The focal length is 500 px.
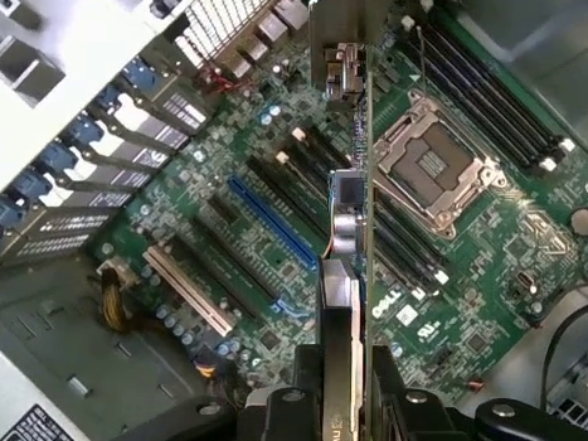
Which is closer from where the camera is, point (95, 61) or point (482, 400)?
point (95, 61)

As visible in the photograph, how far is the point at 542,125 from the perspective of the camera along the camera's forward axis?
36.5 cm

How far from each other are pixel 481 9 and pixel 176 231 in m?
0.273

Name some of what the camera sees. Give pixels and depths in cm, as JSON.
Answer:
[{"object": "gpu", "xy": [349, 228], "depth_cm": 16.7}, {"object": "green motherboard", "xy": [509, 240], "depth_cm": 37.3}]

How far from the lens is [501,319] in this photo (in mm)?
376

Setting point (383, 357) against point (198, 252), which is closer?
point (383, 357)

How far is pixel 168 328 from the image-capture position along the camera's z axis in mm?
384

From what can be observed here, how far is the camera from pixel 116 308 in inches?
12.47

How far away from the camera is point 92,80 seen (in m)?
0.229

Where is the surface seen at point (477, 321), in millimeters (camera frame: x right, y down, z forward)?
(140, 77, 376)

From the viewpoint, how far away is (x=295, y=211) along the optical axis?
1.212ft

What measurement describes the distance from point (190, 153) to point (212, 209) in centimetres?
4.6

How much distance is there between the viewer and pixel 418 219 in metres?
0.374

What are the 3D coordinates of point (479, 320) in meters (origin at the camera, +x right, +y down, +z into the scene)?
(0.141, 0.076, 0.376)

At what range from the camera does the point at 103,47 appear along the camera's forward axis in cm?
22.9

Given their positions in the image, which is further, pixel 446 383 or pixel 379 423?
pixel 446 383

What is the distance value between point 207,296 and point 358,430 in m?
0.243

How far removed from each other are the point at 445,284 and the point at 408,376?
75 millimetres
